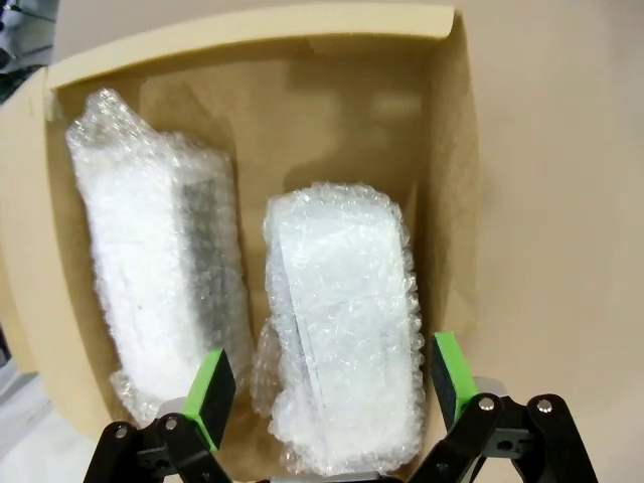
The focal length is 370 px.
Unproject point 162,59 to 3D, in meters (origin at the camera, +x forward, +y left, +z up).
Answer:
(0.128, 0.069, 0.078)

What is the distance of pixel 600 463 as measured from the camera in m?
0.26

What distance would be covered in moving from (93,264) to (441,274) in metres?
0.18

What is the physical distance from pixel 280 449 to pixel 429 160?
0.647 ft

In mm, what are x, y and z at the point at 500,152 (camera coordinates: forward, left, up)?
(196, -103, 57)

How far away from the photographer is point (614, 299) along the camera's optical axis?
21.2cm

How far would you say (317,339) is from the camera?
147mm

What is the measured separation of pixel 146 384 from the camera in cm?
17.3

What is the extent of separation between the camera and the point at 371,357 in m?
0.15

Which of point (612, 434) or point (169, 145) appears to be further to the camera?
point (612, 434)

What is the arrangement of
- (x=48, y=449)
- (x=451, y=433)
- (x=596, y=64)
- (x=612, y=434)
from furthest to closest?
(x=48, y=449) → (x=612, y=434) → (x=596, y=64) → (x=451, y=433)

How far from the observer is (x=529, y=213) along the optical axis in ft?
0.67

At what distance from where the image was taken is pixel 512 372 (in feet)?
0.78

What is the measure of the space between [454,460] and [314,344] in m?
0.08

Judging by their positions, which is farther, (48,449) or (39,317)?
(48,449)

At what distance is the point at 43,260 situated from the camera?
6.14 inches

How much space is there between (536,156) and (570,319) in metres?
0.12

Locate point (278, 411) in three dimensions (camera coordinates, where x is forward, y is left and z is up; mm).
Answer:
(169, 24, -81)

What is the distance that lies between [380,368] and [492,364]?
13.2 centimetres

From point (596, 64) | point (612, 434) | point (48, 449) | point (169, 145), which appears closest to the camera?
point (169, 145)

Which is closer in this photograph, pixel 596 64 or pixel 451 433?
pixel 451 433

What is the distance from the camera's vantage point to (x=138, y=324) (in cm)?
16.3
